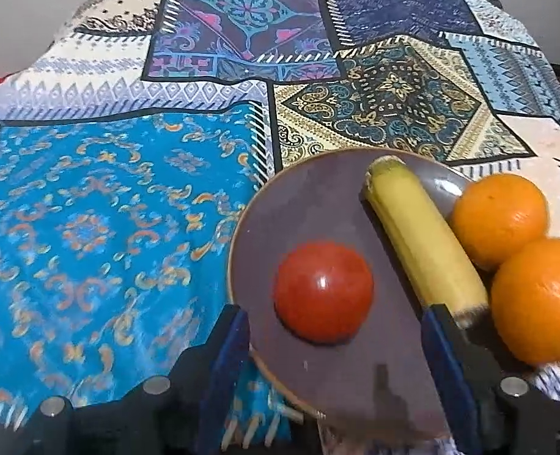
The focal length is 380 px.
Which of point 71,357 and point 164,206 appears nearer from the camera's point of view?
point 71,357

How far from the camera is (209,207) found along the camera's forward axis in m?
0.233

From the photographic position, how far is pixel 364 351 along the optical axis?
0.186m

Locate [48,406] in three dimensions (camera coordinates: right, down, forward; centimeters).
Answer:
(-5.4, 4.0, 6.7)

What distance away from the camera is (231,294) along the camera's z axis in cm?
18.7

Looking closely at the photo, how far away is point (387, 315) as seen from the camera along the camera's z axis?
0.649 feet

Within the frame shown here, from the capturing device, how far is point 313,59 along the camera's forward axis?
367 millimetres

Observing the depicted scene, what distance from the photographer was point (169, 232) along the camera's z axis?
0.223m

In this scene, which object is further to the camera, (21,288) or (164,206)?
(164,206)

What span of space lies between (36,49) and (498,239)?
4.682ft

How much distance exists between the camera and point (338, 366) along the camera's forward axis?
0.181m

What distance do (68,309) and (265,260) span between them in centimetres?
11.9

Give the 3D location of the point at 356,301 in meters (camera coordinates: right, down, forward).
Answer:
(0.035, 0.035, 0.169)

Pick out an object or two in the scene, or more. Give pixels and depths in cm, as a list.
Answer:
- glossy red tomato (324,291): 16.6 cm
- stubby yellow banana (425,239): 19.3 cm

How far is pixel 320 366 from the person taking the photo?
179mm

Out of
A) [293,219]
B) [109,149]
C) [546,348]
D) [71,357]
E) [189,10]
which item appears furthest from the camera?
[189,10]

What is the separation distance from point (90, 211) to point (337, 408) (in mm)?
191

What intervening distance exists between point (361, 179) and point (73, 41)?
1.057 ft
